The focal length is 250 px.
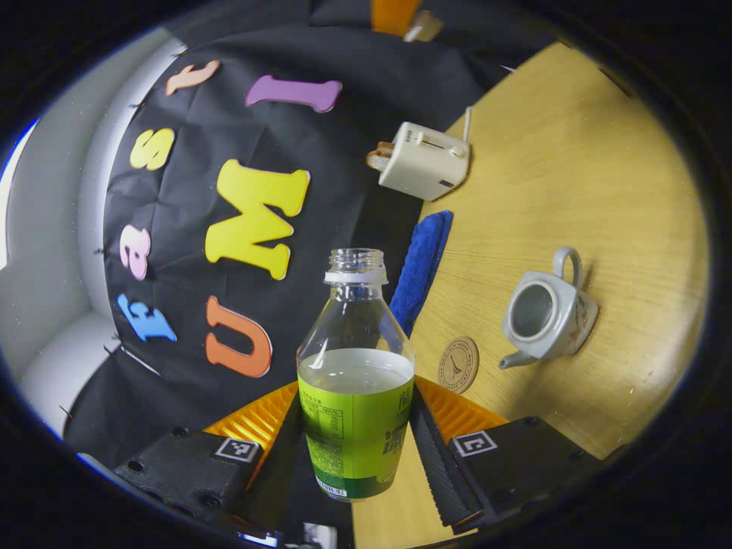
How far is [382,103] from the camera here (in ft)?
1.648

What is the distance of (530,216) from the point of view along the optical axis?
0.697 ft

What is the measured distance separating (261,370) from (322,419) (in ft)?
2.447

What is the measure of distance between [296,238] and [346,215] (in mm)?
146

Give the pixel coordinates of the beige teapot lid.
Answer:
[424, 28]

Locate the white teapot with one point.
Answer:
(546, 316)

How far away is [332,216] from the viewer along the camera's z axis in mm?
598

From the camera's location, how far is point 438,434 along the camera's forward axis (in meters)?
0.071

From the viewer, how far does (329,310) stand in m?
0.111

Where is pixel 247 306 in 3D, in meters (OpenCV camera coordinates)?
(-0.349, 0.108, 0.653)

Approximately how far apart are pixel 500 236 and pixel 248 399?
3.130ft

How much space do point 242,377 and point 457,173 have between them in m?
0.926

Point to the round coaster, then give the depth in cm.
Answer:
[457, 364], 25.8 cm

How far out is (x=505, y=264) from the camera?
0.243m

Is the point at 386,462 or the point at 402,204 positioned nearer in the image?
the point at 386,462

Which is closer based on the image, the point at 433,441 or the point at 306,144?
the point at 433,441

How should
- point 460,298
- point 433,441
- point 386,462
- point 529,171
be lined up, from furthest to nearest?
1. point 460,298
2. point 529,171
3. point 386,462
4. point 433,441

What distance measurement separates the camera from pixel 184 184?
21.80 inches

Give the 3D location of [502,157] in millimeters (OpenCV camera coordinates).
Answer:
(206, -199, 284)

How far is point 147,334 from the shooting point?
684mm
